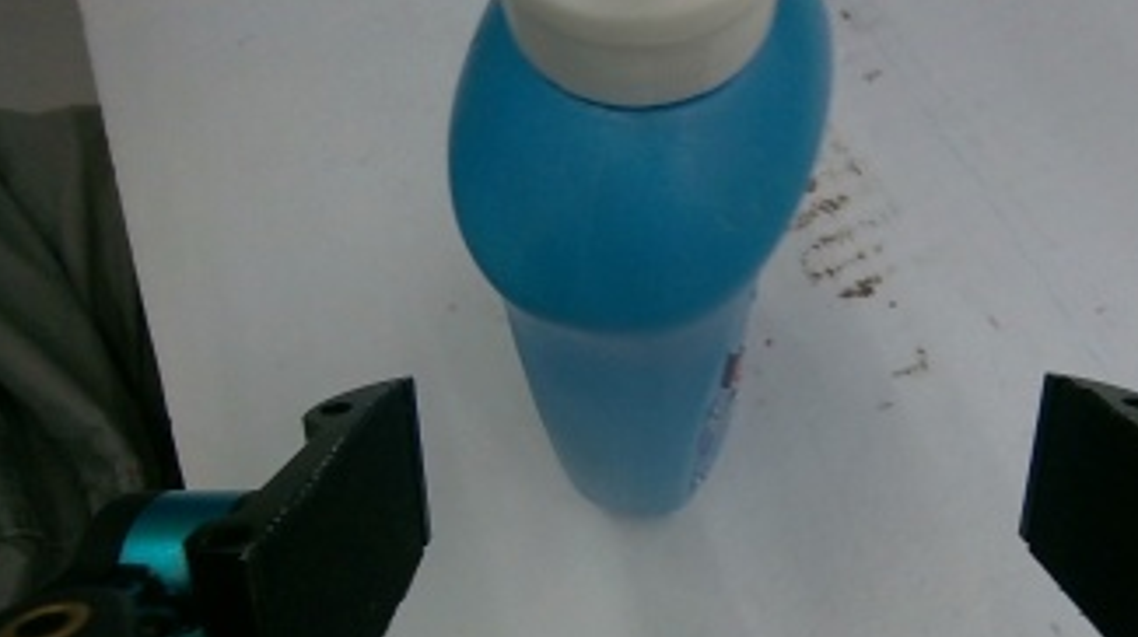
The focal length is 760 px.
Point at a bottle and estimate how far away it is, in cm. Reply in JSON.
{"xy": [642, 99], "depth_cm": 9.1}
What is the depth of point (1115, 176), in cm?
28.8
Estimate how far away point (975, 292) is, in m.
0.273
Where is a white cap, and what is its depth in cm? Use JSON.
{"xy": [635, 22], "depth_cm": 8.0}
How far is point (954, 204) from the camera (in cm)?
28.5
